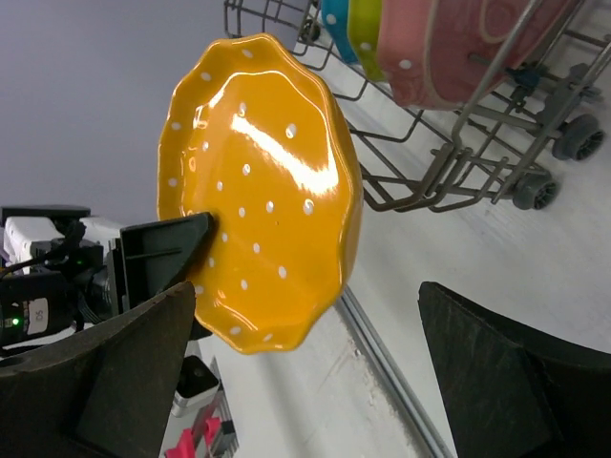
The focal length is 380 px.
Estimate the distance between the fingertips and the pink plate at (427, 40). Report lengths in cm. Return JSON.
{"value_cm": 14.8}
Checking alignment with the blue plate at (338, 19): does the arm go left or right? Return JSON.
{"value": "right"}
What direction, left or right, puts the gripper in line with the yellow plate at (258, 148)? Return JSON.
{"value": "left"}
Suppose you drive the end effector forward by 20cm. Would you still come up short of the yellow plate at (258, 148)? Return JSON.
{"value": false}
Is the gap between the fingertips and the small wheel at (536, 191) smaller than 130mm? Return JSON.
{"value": false}
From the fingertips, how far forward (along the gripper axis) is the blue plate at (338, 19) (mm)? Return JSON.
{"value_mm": 207}
